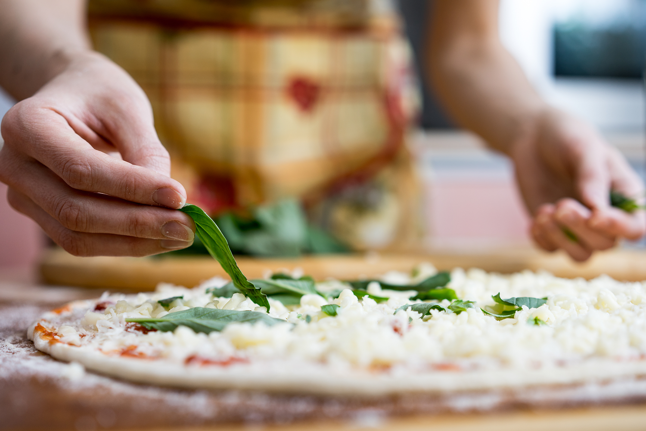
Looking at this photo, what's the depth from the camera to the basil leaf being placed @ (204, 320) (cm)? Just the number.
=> 38
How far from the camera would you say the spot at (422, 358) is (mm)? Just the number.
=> 349
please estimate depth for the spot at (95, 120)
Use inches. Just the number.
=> 17
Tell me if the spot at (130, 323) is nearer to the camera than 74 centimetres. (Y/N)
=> Y.
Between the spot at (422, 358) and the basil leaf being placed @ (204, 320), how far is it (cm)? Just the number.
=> 10
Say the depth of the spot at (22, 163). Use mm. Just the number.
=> 422
